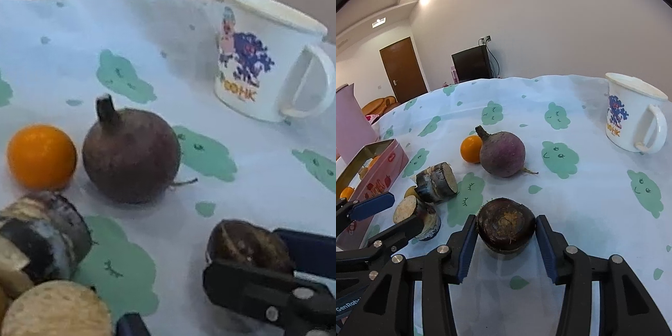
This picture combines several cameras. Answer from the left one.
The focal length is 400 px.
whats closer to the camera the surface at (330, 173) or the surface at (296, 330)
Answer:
Pretty sure it's the surface at (296, 330).
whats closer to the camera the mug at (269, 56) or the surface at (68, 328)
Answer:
Pretty sure it's the surface at (68, 328).
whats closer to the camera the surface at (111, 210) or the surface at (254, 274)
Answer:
Pretty sure it's the surface at (254, 274).
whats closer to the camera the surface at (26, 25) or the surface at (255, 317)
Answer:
Pretty sure it's the surface at (255, 317).
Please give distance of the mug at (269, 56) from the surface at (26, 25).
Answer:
That's roughly 20.4cm.
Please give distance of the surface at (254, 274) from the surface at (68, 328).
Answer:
That's roughly 7.0cm.
